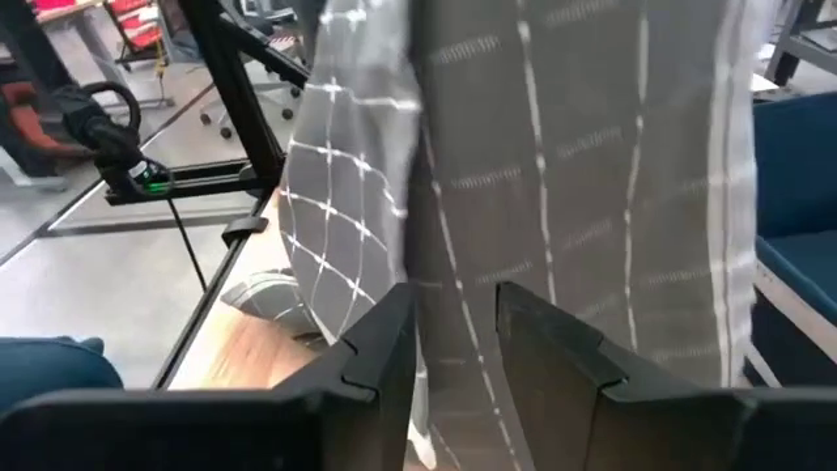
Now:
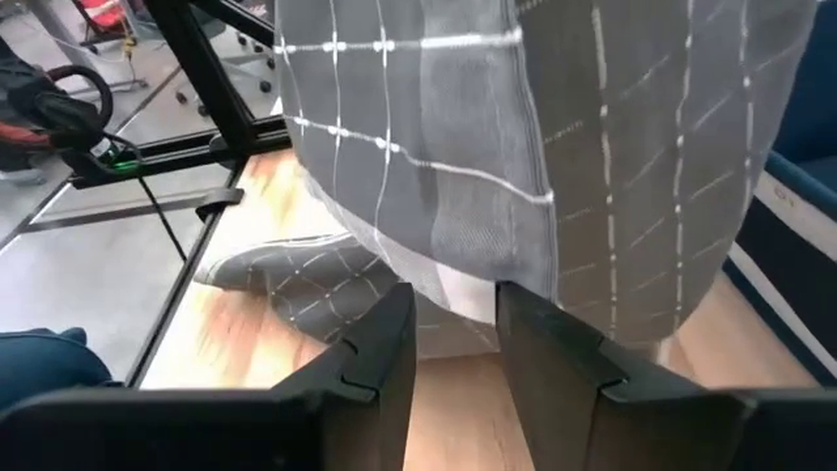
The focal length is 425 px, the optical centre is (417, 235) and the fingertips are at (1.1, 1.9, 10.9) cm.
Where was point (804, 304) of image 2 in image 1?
[779, 364]
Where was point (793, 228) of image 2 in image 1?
[777, 306]
